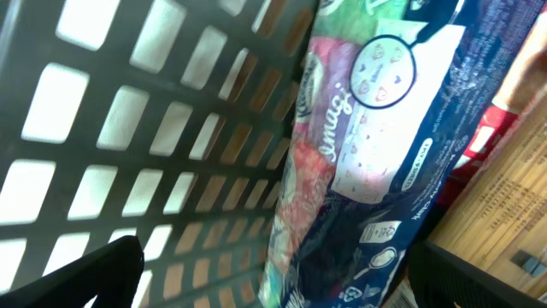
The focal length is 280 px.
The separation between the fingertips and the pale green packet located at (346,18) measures 9.3 centimetres.
